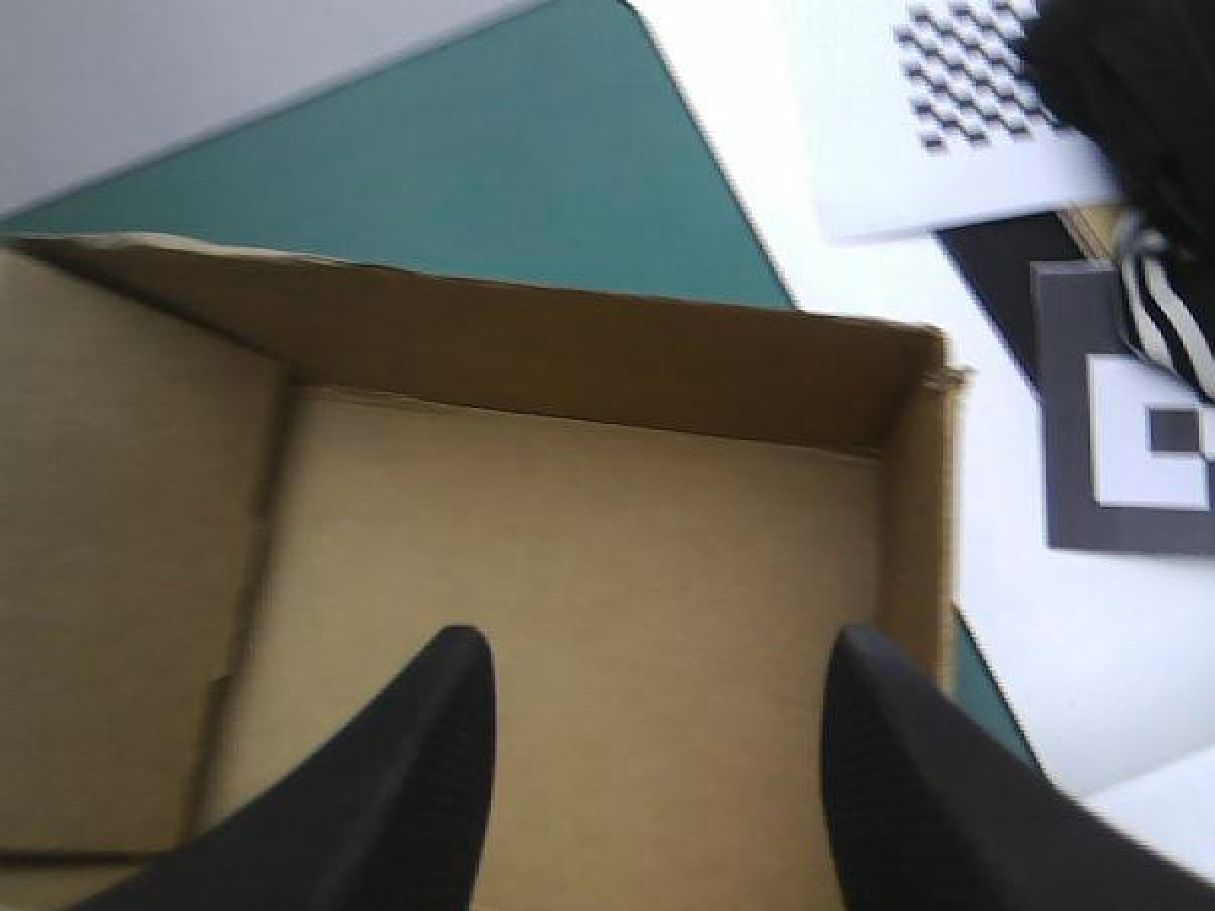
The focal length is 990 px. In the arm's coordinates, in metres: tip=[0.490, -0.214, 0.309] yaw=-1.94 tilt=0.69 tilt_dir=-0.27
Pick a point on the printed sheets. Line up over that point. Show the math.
Printed sheets: pixel (966, 103)
Where the gripper would land: (694, 748)
Error right in the picture ≈ 0.116 m
Error up in the picture ≈ 0.267 m
Picture right, in the arm's axes = (cos(yaw), sin(yaw)) = (cos(-1.94), sin(-1.94)) = (-0.361, -0.933)
Picture up, in the arm's axes = (-sin(yaw), cos(yaw)) = (0.933, -0.361)
Move = error right · picture right + error up · picture up = 0.116 · (-0.361, -0.933) + 0.267 · (0.933, -0.361) = (0.207, -0.205) m
New position = tip + move = (0.490, -0.214) + (0.207, -0.205) = (0.697, -0.419) m
Distance to move = √(0.207² + (-0.205)²) = 0.291 m
Lined up before the move (within 0.02 m)? 0.291 ≥ 0.02, so no
